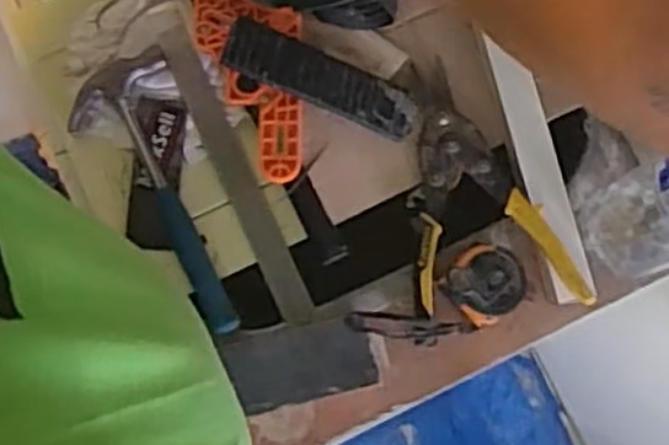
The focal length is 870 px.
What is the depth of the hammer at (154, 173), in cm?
72.1
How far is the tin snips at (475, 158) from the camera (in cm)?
74.1
